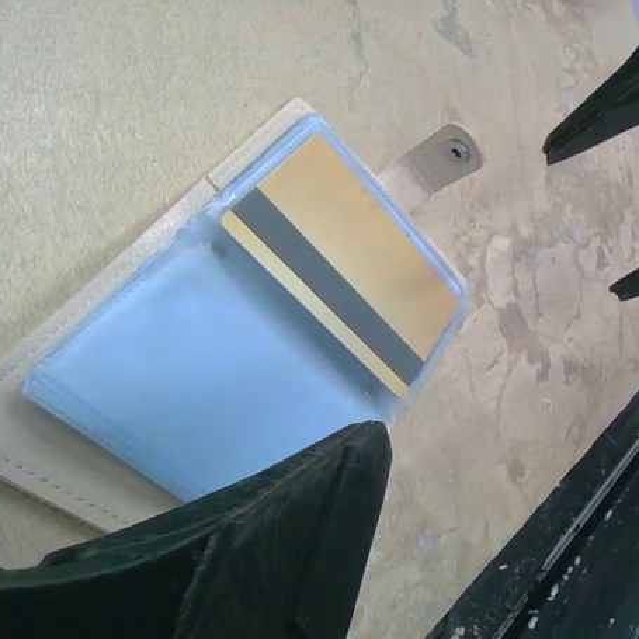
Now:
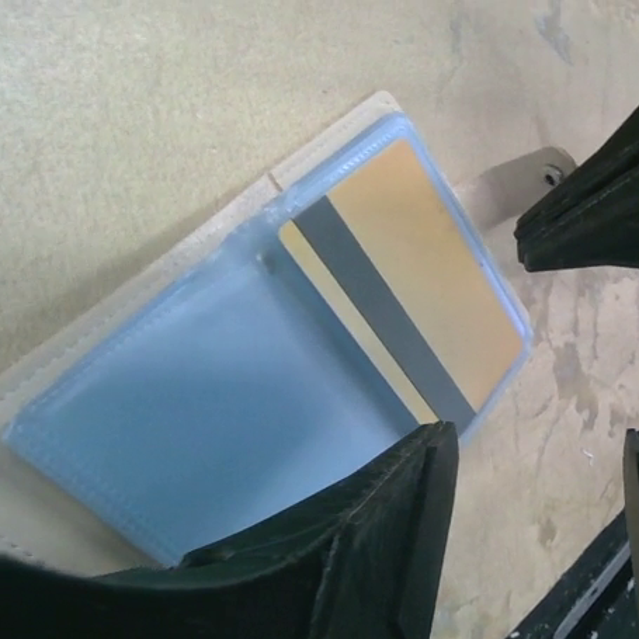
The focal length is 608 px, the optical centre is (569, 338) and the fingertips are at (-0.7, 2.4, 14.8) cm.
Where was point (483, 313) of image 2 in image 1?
[418, 277]
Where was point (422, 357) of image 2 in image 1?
[368, 319]
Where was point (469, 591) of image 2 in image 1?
[448, 522]
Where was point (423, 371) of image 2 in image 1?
[372, 331]
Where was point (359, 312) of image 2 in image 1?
[305, 284]
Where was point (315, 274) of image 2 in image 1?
[260, 255]
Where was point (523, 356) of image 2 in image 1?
[465, 315]
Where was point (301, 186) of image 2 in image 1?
[235, 183]
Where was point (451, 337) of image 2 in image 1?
[392, 300]
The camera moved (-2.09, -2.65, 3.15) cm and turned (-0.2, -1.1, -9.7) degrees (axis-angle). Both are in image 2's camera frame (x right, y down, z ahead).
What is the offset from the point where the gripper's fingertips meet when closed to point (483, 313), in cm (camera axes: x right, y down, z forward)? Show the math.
Match in image 1: (418, 277)
Lens distortion: small
Corrected for the turn = (418, 277) rotated by (0.2, 1.1, 9.7) degrees = (443, 252)
Disparity in y = 252 - 313 = -61 px
Pixels from centre = 252 - 338 = -86 px
Depth = (focal length · move down - pixels from centre · move ahead) / disparity = (608 · (-2.65) - (-86) · 3.15) / (-61) = (-1611.2 - (-270.9)) / (-61) = -1340.3 / (-61) = 22.0 cm
Right of the camera = (x - centre x) · depth / focal length = (483 - 569) · 22.0 / 608 = -3.1 cm
Down from the camera = (y - centre y) · depth / focal length = (313 - 338) · 22.0 / 608 = -0.9 cm
From the fingertips = (right, down, depth) - fingertips = (-3.1, -0.9, 22.0) - (-0.7, 2.4, 14.8) = (-2.4, -3.3, 7.2) cm
Is that point where the fingertips would close? no
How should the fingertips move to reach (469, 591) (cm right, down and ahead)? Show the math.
Match in image 1: (448, 522)
Lens distortion: small
Corrected for the turn = (448, 522) rotated by (0.2, 1.1, 9.7) degrees = (431, 497)
Disparity in y = 497 - 591 = -94 px
Pixels from centre = 497 - 338 = 159 px
Depth = (focal length · move down - pixels from centre · move ahead) / disparity = (608 · (-2.65) - 159 · 3.15) / (-94) = (-1611.2 - 500.85) / (-94) = -2112.05 / (-94) = 22.5 cm
Right of the camera = (x - centre x) · depth / focal length = (469 - 569) · 22.5 / 608 = -3.7 cm
Down from the camera = (y - centre y) · depth / focal length = (591 - 338) · 22.5 / 608 = 9.4 cm
From the fingertips = (right, down, depth) - fingertips = (-3.7, 9.4, 22.5) - (-0.7, 2.4, 14.8) = (-3.0, 7.0, 7.7) cm
Is that point where the fingertips would close? no
